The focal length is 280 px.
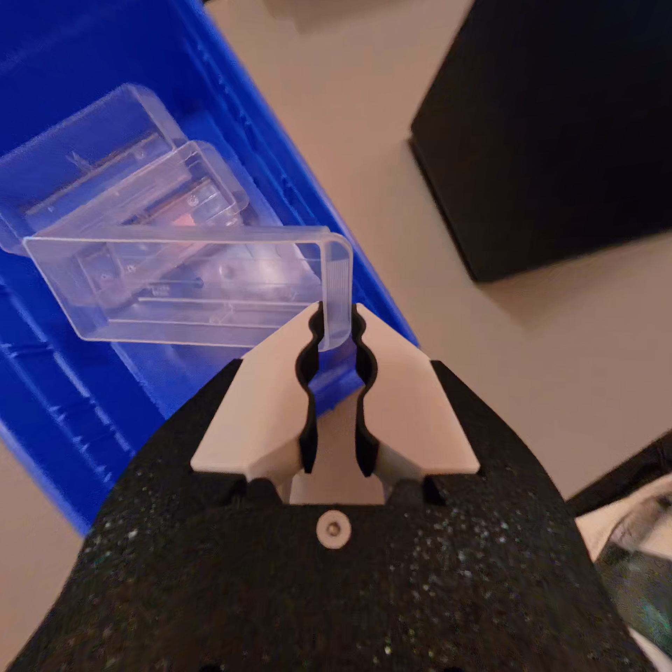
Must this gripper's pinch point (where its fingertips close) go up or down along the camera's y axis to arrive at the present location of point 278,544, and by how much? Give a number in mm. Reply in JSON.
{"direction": "down", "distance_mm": 50}

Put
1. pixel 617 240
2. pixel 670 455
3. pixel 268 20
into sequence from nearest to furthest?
pixel 617 240 < pixel 268 20 < pixel 670 455

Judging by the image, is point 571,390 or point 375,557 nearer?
point 375,557

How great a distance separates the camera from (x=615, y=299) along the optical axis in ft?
0.960

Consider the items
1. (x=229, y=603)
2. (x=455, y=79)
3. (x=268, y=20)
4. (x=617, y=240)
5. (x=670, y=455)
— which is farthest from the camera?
(x=670, y=455)

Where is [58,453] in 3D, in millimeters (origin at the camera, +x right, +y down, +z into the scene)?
(-159, 68, 162)

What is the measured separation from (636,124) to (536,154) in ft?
0.156

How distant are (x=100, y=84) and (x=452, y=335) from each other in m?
0.338

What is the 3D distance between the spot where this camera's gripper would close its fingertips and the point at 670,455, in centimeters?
49.8

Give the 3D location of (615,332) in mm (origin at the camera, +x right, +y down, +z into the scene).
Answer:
(291, -3, 293)

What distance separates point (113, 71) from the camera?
0.194m

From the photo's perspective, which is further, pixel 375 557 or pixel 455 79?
pixel 455 79

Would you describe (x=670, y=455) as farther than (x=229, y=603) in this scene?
Yes

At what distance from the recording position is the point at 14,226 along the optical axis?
21.6 cm

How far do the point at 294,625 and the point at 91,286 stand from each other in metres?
0.183

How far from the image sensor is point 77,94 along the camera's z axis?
0.635ft

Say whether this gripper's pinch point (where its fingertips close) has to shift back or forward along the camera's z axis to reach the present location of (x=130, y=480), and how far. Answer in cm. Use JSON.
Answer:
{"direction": "back", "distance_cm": 9.2}

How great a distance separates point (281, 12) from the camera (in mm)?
255

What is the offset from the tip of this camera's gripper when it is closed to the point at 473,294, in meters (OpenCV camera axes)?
(0.136, -0.026, 0.126)

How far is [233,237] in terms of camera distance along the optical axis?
0.429ft

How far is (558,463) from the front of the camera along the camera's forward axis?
0.289 metres

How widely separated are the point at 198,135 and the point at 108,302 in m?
0.183

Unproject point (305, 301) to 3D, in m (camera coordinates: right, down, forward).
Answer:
(-0.018, -0.019, 0.160)

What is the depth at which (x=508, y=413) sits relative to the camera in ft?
0.930

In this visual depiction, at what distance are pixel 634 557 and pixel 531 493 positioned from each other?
443 millimetres

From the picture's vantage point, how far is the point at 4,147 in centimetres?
19.5

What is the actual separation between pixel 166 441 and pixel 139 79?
10.78 inches
